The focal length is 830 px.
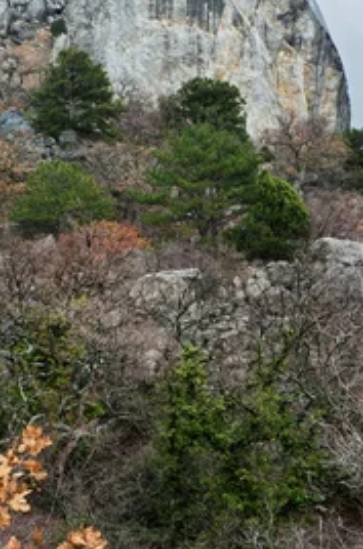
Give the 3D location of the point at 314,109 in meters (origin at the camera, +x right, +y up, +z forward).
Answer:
(8.40, 10.40, 53.13)

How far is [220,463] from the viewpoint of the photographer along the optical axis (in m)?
13.9

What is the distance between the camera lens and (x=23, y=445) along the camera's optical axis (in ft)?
10.6

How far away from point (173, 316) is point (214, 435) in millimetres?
5763

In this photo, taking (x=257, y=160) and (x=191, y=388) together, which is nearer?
(x=191, y=388)

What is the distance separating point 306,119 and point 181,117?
13.6 m

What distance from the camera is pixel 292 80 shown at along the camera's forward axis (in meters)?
53.3

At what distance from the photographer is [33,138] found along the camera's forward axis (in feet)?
114

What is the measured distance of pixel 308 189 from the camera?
120 ft

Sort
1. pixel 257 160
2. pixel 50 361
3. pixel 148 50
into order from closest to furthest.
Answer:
pixel 50 361
pixel 257 160
pixel 148 50

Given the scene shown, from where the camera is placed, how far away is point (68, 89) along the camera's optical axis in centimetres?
3567

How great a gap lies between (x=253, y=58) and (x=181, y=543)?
134 ft

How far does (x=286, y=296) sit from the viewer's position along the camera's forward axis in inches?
796

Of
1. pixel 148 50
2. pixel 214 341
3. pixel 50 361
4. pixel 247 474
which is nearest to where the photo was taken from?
pixel 247 474

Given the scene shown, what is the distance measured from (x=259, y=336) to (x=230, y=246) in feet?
27.9

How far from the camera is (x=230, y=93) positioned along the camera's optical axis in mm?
37905

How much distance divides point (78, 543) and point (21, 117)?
118ft

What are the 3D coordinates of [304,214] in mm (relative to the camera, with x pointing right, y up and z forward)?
(3827, 1878, 26117)

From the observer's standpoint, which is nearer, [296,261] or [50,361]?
[50,361]

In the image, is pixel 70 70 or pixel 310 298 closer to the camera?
pixel 310 298

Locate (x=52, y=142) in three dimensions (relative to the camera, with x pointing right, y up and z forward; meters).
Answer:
(-5.42, 5.53, 34.85)

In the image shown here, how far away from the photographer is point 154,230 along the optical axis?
89.0 ft

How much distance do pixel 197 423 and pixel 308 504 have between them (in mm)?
2262
